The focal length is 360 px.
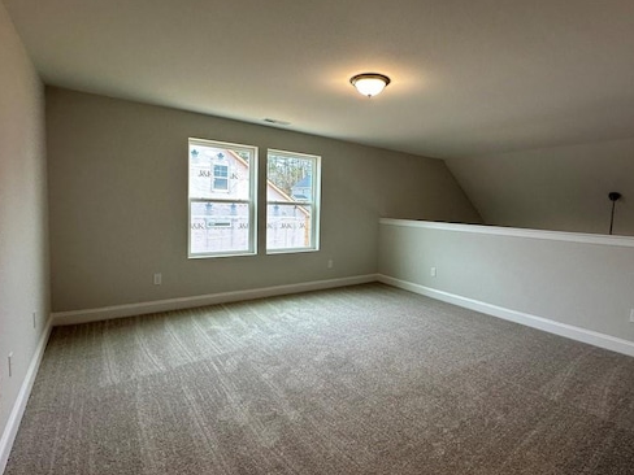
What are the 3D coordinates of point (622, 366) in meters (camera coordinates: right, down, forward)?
(2.52, 1.06, 2.74)

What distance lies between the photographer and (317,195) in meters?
5.22

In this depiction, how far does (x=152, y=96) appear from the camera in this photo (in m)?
3.62

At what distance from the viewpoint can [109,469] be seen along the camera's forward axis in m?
1.80

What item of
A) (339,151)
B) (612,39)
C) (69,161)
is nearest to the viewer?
(612,39)

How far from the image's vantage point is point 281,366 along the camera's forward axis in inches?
111

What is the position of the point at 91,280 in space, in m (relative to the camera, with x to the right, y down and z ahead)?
(-2.26, 0.44, 3.84)

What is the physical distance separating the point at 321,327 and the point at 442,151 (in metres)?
3.77

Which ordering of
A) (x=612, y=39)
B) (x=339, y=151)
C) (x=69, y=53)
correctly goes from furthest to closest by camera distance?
1. (x=339, y=151)
2. (x=69, y=53)
3. (x=612, y=39)

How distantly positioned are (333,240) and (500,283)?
7.84ft

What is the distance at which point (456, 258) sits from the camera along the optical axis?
4533 mm

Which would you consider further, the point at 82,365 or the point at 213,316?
the point at 213,316

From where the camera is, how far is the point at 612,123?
11.7 ft

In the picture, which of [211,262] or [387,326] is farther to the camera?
[211,262]

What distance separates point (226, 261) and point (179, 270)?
539 millimetres

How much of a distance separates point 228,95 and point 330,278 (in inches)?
118

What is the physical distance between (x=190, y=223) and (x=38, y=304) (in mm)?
1644

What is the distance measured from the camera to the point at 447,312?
418 centimetres

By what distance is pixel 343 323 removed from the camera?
3.79 metres

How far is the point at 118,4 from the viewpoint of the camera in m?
1.96

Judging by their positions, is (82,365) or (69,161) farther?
(69,161)

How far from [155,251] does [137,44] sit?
2.29 m

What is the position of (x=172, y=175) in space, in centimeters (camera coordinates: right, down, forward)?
(-160, -70, 415)
